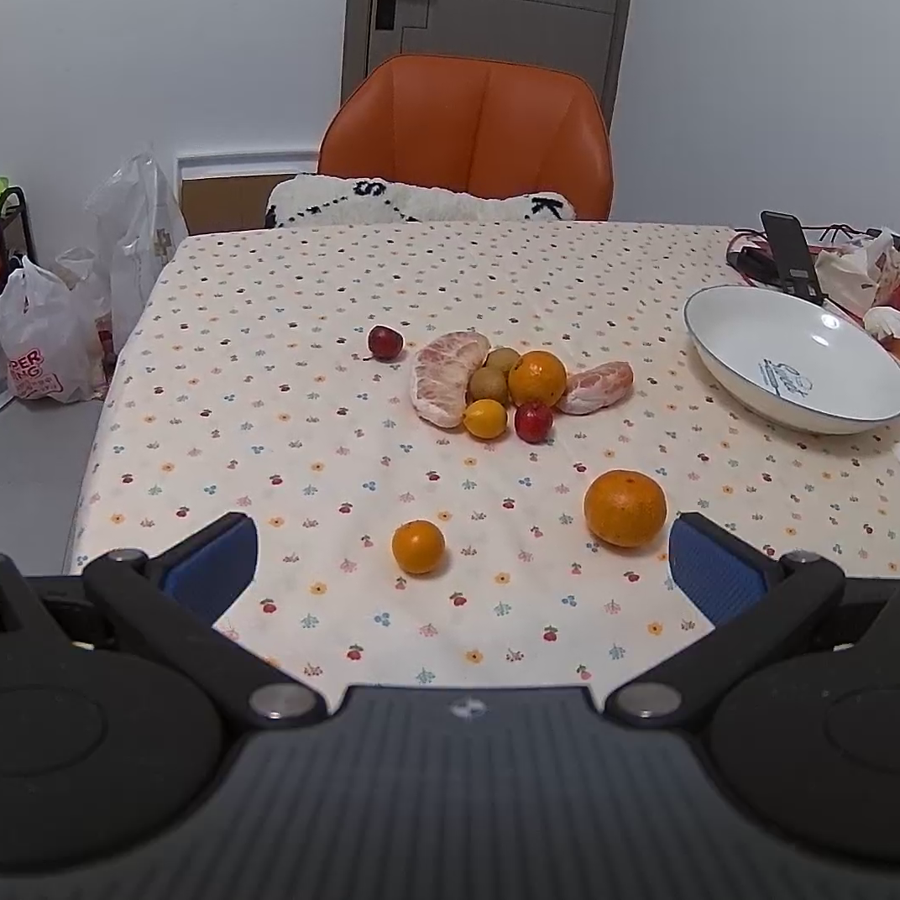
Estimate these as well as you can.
If a box is put right beside the small orange at (x=418, y=546) on its right-hand side in the picture, is it horizontally closer to the large orange at (x=625, y=507) than the small orange at (x=418, y=546) is?
yes
If something is placed just right of the large orange at (x=625, y=507) in the picture, is it on the side of the large orange at (x=625, y=507) that faces the yellow fruit at (x=486, y=419)?
no
